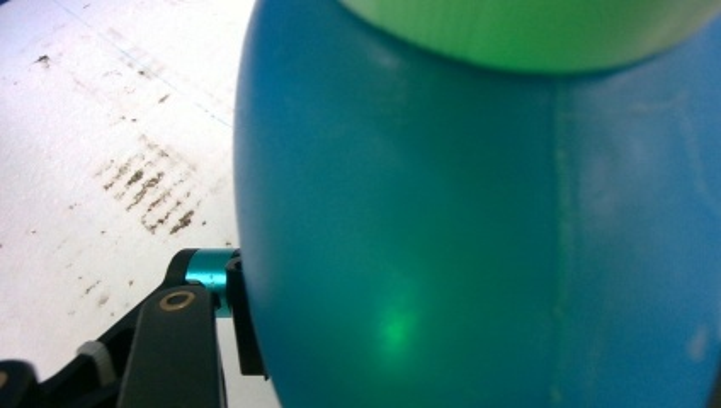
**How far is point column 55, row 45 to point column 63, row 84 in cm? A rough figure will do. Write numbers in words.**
four centimetres

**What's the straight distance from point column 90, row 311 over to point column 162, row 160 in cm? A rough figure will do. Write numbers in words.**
nine centimetres

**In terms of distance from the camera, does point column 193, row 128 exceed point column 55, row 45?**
no

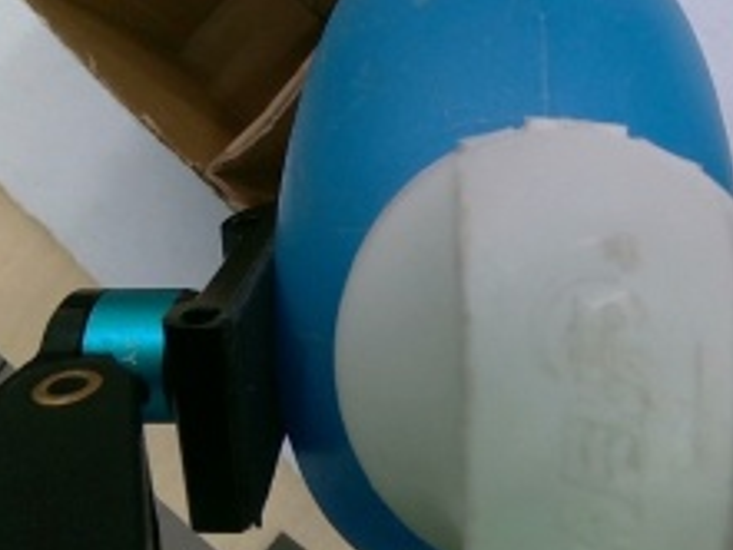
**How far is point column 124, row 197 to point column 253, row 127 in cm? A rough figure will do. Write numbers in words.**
twenty centimetres

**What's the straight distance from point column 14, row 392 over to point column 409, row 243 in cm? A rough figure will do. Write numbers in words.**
four centimetres

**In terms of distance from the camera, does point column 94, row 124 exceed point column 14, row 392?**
yes

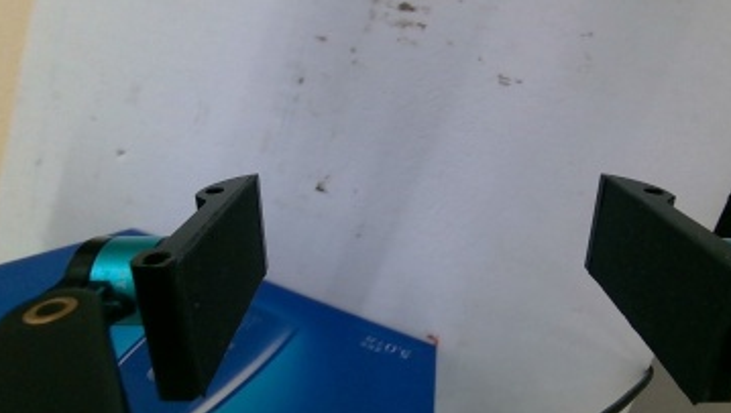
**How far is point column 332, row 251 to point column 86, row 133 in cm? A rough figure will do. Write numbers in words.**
twenty-one centimetres

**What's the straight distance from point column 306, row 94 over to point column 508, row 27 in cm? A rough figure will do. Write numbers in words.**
fourteen centimetres

